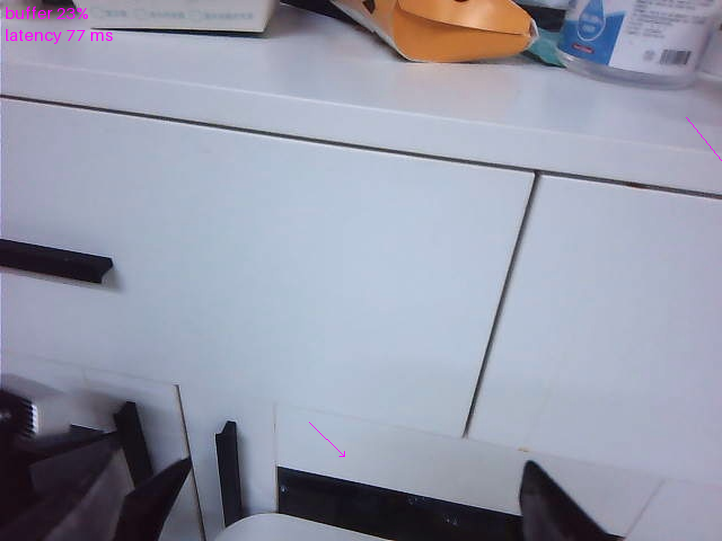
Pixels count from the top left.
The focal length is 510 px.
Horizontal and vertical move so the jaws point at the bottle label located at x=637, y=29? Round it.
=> right 15 centimetres, then up 5 centimetres
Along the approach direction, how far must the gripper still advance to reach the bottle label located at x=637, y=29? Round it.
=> ~24 centimetres
